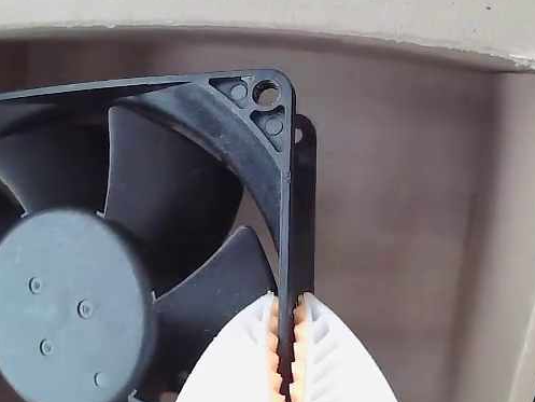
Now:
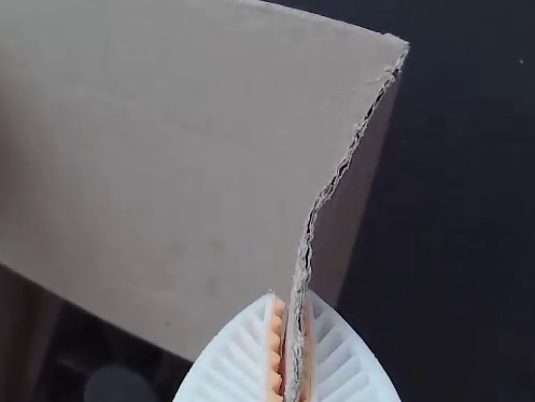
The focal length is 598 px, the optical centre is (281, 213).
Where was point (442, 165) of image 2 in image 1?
out of view
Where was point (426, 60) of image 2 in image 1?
out of view
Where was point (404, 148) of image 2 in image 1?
out of view
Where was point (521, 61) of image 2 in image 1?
out of view
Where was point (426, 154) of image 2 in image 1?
out of view
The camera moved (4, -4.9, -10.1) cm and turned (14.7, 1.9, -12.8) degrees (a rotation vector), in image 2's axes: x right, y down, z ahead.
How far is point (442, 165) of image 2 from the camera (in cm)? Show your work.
In image 1: out of view, so can't triangulate
Estimated depth ≈ 27.7 cm
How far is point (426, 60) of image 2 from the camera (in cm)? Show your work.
In image 1: out of view, so can't triangulate
Estimated depth ≈ 28.3 cm
